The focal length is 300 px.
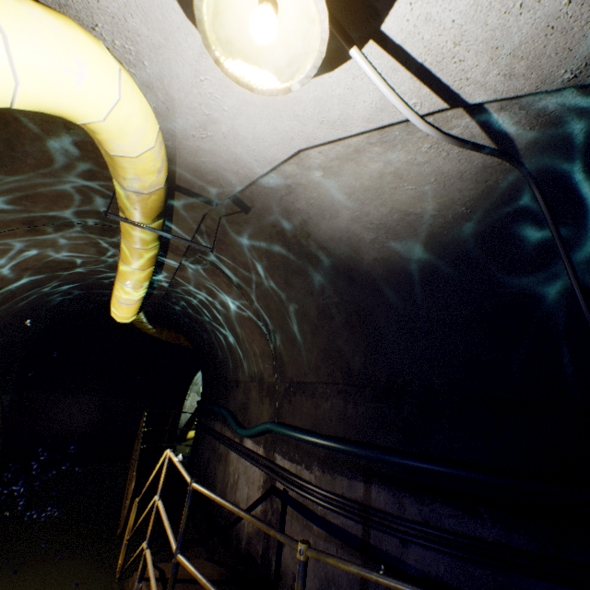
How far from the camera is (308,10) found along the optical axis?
1.08 metres

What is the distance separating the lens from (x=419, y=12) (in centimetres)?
137

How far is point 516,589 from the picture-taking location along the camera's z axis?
2172mm

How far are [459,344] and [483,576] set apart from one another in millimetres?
1760

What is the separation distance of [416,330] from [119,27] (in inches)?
118

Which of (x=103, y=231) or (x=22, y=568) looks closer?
(x=103, y=231)

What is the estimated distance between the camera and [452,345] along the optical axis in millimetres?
2684

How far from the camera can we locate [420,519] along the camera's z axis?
99.2 inches

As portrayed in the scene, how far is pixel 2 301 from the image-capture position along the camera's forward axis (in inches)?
186

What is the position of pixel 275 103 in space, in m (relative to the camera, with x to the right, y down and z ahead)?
(-0.13, -1.22, 1.88)

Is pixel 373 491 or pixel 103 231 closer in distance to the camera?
pixel 373 491

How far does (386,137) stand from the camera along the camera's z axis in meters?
2.10

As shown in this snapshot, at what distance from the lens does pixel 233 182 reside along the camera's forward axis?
2631 mm

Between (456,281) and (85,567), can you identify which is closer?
(456,281)

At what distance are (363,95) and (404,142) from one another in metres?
0.51

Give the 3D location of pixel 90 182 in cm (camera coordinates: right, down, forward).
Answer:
(-207, -114, 299)

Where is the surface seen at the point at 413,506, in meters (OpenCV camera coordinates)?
(1.03, 1.84, 2.57)

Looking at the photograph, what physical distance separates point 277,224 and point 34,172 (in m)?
2.26

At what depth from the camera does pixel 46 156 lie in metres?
2.55

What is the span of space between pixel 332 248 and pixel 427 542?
2.64 metres

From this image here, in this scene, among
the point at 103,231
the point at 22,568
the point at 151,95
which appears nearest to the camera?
the point at 151,95

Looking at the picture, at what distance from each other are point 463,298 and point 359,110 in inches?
69.0

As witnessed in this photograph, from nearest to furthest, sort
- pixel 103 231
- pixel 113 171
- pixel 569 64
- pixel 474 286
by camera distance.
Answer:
pixel 569 64 → pixel 113 171 → pixel 474 286 → pixel 103 231
